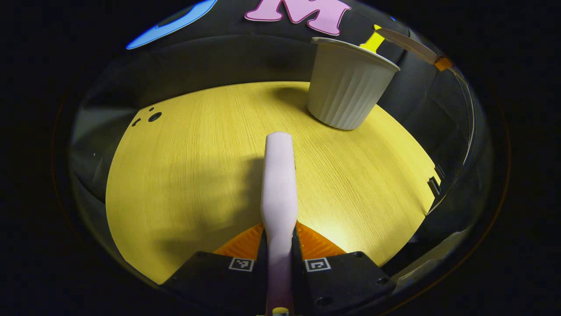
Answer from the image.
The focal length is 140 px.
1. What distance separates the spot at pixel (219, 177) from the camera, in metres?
It's about 0.227 m away.
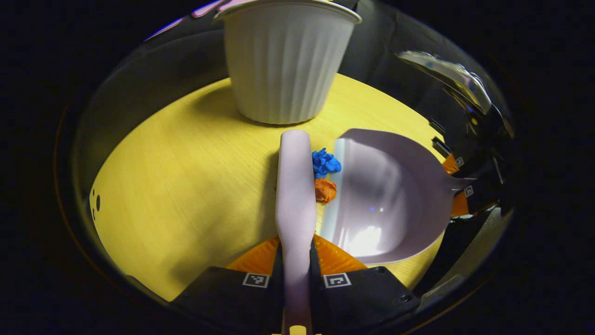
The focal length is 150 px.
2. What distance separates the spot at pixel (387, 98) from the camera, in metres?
It's about 0.381 m away.
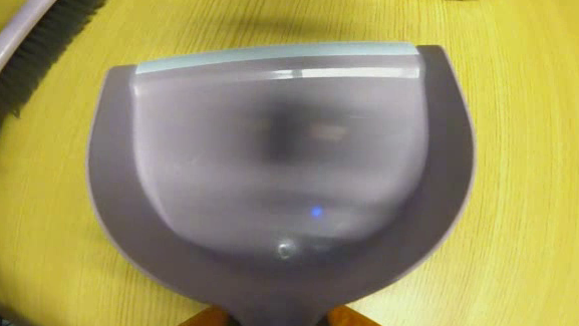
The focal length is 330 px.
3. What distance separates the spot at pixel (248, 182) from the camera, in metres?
It's about 0.166 m away.
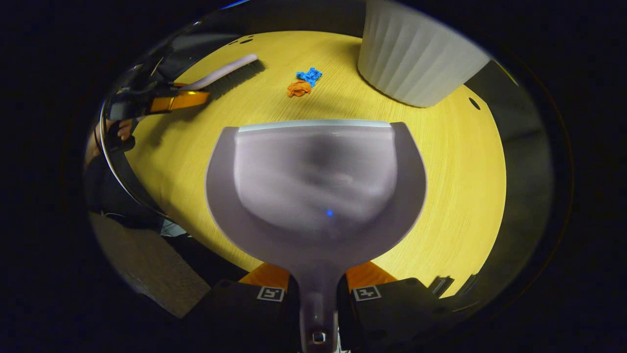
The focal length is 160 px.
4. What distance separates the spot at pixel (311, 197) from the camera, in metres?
It's about 0.159 m away.
